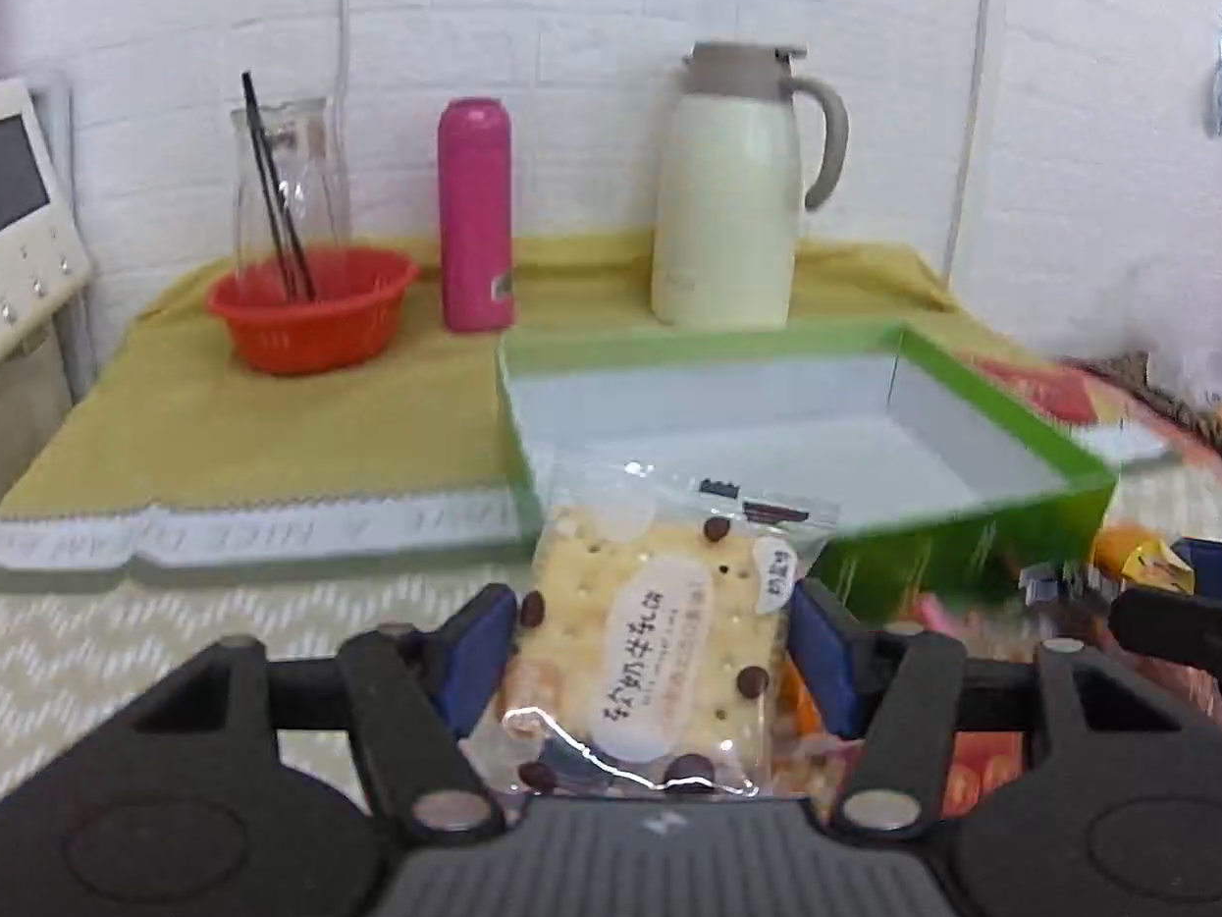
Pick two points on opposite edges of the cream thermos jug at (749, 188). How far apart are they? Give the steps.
Real size ≈ 14.6 cm
Opposite edges: (661, 177), (826, 198)
Size in pixels = √((826 - 661)² + (198 - 177)²) = 166 px
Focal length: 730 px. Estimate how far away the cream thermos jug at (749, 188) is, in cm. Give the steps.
Depth = focal length · real size / size in pixels = 730 · 14.6 / 166 = 64.2 cm
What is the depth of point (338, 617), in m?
0.296
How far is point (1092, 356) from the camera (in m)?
0.973
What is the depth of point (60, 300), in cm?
47.4
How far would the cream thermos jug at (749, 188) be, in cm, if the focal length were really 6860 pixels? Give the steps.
Depth = focal length · real size / size in pixels = 6860 · 14.6 / 166 = 603.3 cm
